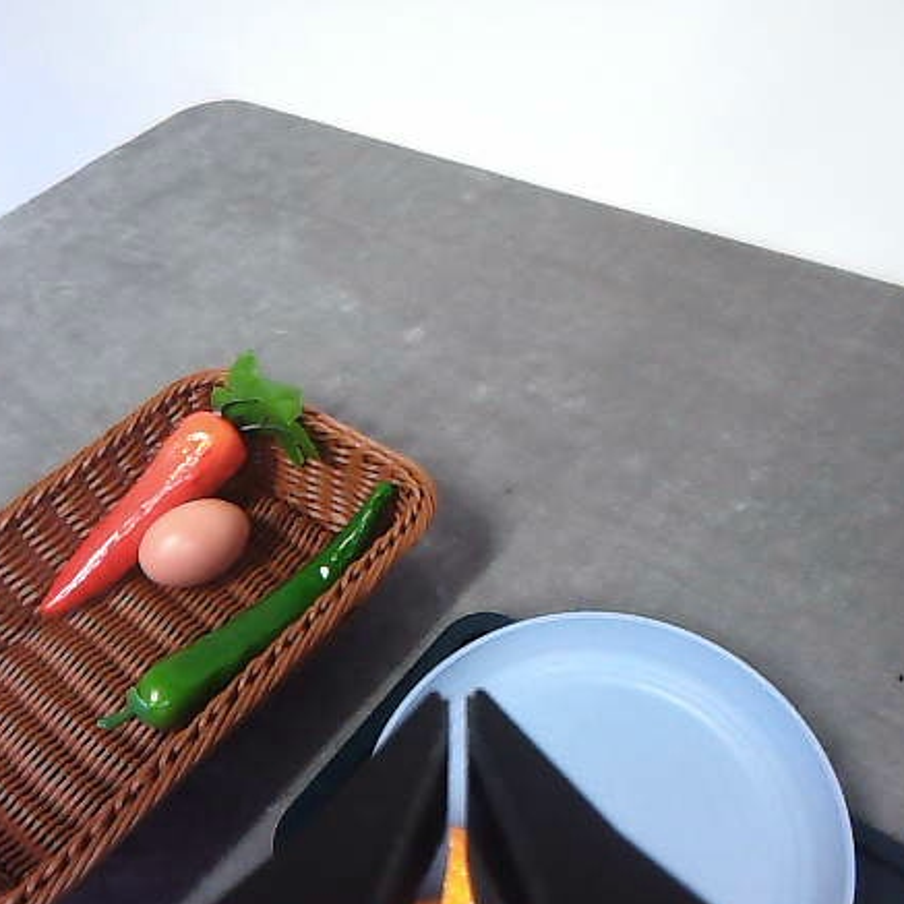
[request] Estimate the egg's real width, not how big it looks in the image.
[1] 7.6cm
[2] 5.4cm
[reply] 2
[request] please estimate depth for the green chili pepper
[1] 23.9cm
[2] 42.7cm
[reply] 2
